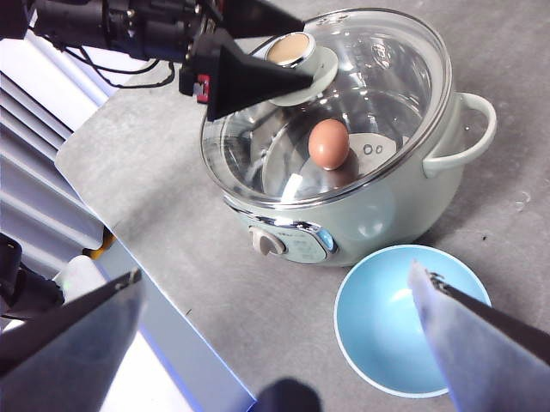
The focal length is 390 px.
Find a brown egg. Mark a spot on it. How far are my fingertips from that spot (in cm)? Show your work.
Where the fingertips would meet: pixel (281, 279), depth: about 13.4 cm
Brown egg: pixel (329, 142), depth: about 38.3 cm
Forward = object depth - fingertip depth = 38.3 - 13.4 = 24.9 cm
Right of the fingertips: about 4.7 cm
Down from the fingertips: about -8.8 cm
Distance = sqrt(forward^2 + right^2 + down^2) = sqrt(24.9^2 + 4.7^2 + (-8.8)^2) = 26.8 cm
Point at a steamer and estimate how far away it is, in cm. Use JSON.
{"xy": [387, 206], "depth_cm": 31.1}
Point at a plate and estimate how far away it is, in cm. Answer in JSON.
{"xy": [403, 318], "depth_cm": 34.7}
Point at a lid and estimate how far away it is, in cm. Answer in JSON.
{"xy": [378, 69], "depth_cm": 39.1}
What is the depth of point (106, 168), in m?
0.69
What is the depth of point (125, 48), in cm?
29.2
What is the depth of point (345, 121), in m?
0.45
